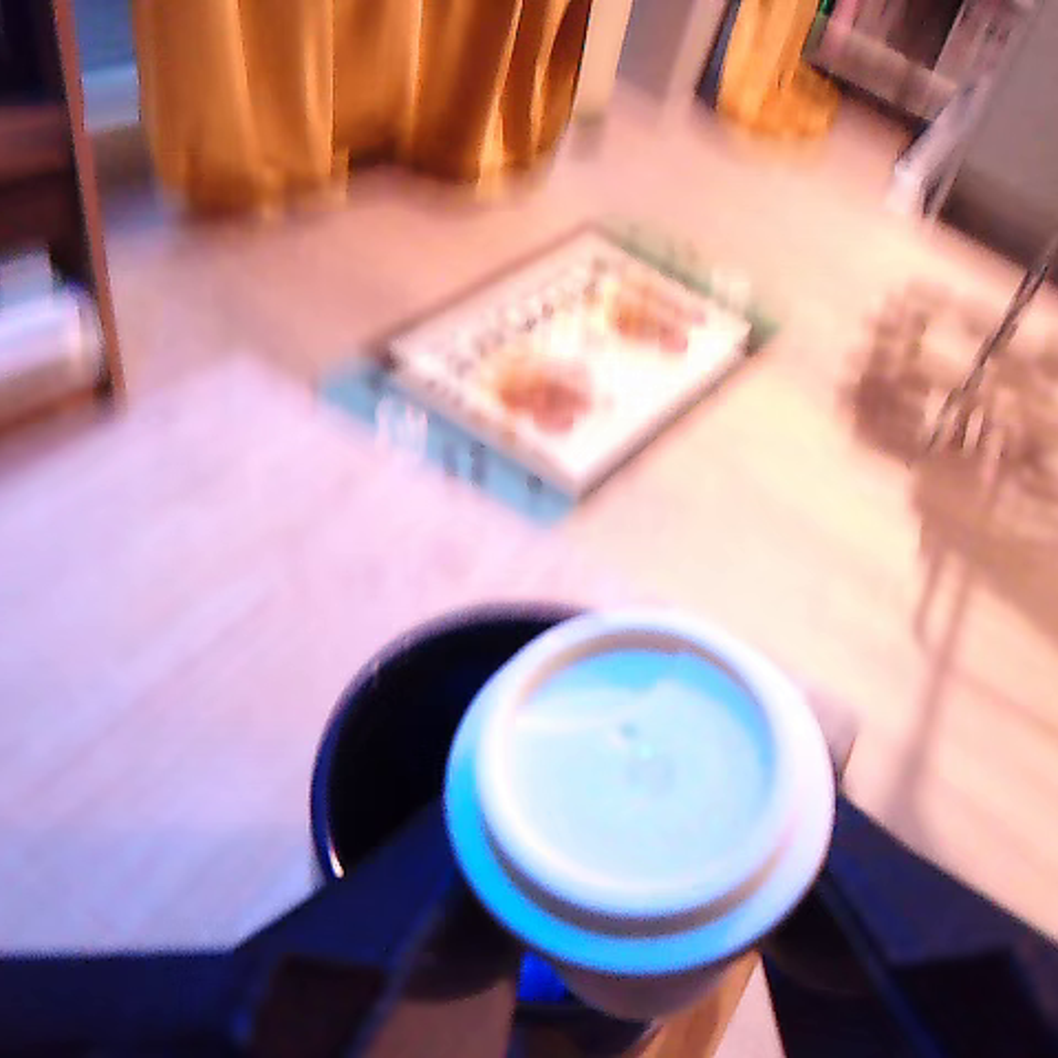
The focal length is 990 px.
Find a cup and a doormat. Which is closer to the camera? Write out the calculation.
Cup: at (642, 781), depth ≈ 9.2 cm
Doormat: at (525, 386), depth ≈ 155.5 cm
Compare the depths: 9.2 < 155.5
Closer: cup
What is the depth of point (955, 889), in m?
0.085
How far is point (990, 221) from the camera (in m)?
2.311
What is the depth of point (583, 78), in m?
2.051
